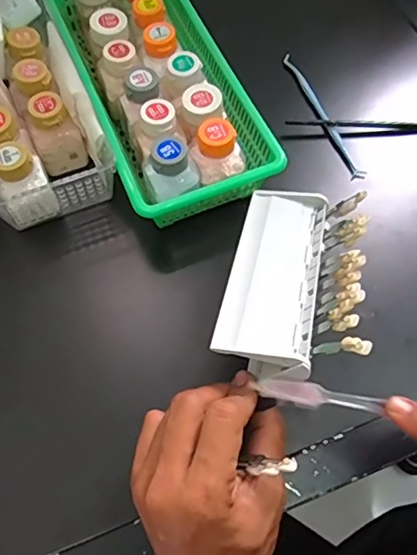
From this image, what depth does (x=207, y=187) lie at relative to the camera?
1.396ft

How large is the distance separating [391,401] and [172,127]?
27.0 cm

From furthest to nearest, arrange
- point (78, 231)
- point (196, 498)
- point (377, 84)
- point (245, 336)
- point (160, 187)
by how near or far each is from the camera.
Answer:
1. point (377, 84)
2. point (78, 231)
3. point (160, 187)
4. point (245, 336)
5. point (196, 498)

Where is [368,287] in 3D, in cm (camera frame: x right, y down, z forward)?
(13.3, 0.9, 43.8)

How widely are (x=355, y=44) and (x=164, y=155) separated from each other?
0.316 m

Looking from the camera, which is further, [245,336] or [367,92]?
[367,92]

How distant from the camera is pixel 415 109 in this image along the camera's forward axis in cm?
54.8

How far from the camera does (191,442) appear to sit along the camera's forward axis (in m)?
0.297

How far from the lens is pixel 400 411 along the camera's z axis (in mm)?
298

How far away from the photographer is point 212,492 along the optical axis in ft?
0.905

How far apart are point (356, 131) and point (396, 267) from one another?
0.149 meters

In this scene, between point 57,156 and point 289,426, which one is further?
point 57,156

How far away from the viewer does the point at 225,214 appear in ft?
1.549

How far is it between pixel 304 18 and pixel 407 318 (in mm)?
394

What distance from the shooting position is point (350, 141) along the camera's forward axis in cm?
50.7

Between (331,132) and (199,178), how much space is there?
15.7 centimetres

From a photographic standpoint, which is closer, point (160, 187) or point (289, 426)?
point (289, 426)

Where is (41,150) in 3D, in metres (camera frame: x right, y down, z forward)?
(-0.147, -0.111, 0.457)

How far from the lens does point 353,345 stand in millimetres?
296

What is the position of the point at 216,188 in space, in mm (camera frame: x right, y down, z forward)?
(6, -73, 427)

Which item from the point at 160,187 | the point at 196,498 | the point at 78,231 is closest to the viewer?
the point at 196,498

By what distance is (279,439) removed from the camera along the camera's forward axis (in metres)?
0.326

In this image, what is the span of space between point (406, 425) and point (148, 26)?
403mm
